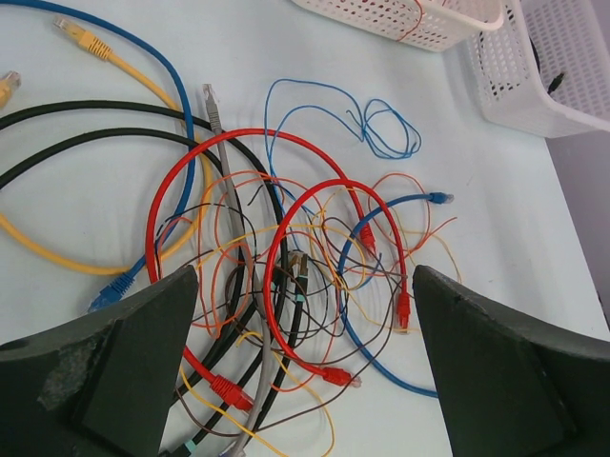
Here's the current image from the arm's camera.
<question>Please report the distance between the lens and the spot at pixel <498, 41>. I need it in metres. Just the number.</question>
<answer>0.530</answer>
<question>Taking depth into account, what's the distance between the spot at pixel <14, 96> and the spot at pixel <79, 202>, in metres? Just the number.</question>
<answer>0.091</answer>
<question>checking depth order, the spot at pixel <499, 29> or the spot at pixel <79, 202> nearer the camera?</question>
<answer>spot at pixel <79, 202></answer>
